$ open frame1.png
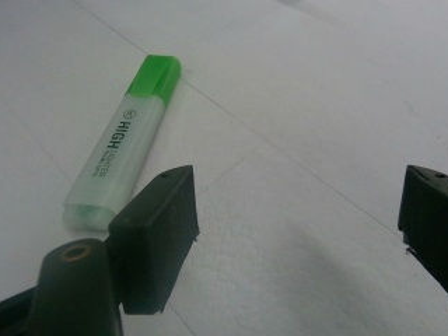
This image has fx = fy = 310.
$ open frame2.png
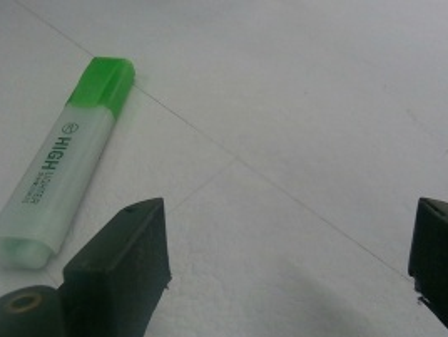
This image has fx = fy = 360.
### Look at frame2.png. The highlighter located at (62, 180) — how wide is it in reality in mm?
24

